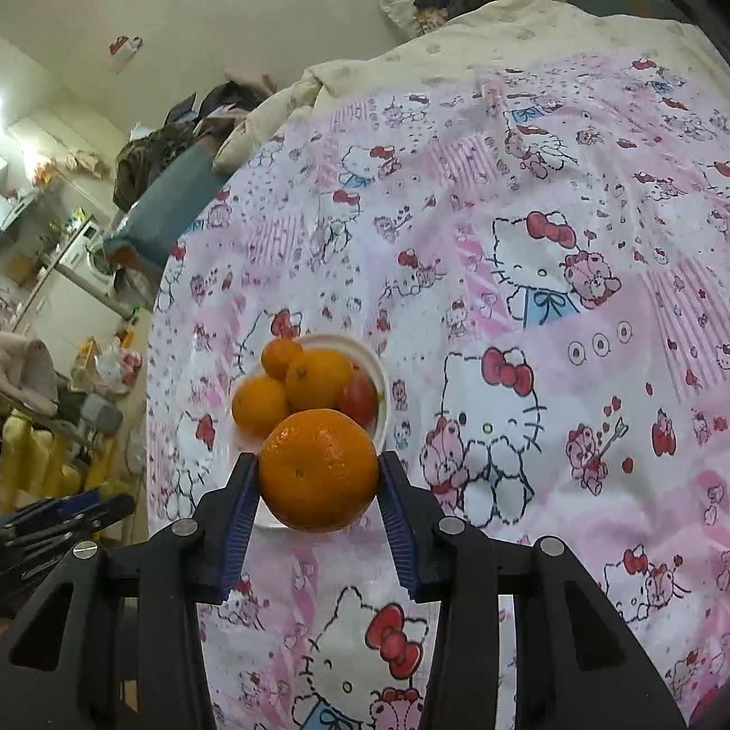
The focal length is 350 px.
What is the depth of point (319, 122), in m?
0.596
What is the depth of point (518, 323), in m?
0.244
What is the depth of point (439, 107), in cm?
46.8
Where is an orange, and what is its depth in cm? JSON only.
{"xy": [318, 467], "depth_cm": 10.3}
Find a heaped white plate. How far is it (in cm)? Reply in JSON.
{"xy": [233, 442], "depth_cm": 36.2}
